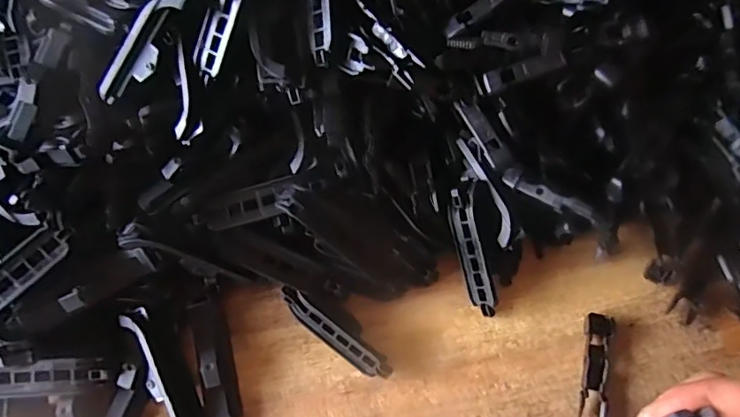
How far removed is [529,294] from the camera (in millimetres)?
301

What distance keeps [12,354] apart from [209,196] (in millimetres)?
118

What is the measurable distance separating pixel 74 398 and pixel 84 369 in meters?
0.015

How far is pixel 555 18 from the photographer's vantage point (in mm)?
259

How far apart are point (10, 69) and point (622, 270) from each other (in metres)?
0.347

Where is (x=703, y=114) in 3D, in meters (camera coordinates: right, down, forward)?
(0.177, -0.050, 0.281)

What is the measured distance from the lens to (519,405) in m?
0.277

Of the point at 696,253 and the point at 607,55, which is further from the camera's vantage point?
the point at 696,253

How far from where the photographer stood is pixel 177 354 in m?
0.281

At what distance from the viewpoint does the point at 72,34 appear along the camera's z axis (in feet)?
0.892

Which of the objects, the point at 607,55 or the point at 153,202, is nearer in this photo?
the point at 607,55

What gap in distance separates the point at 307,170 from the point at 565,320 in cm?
16.6

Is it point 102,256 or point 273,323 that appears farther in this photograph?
point 273,323

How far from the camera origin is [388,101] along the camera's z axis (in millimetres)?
294

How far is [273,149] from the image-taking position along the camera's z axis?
29.2 centimetres

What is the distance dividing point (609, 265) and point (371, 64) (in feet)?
0.585

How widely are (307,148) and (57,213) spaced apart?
0.427ft

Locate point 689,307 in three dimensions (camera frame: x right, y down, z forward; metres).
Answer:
(0.176, 0.055, 0.289)

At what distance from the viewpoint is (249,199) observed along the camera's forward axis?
0.943ft

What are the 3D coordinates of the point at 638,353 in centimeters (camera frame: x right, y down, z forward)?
(14.6, 7.9, 28.6)

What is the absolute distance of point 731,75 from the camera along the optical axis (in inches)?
10.73
